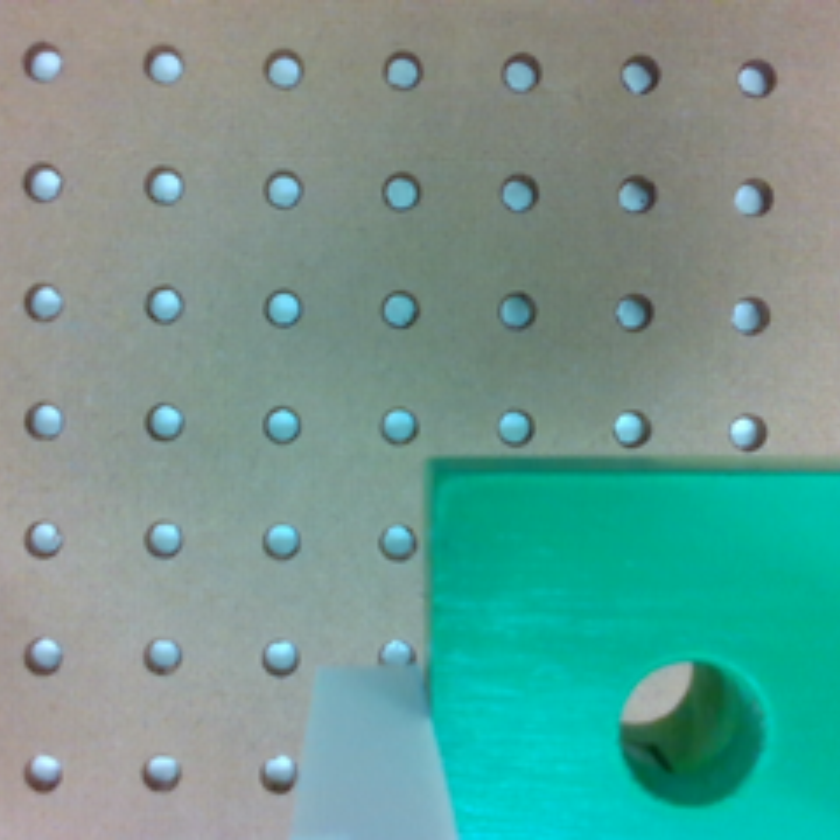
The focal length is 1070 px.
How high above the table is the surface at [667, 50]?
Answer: 0.0cm
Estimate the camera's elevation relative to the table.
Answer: 22.4cm
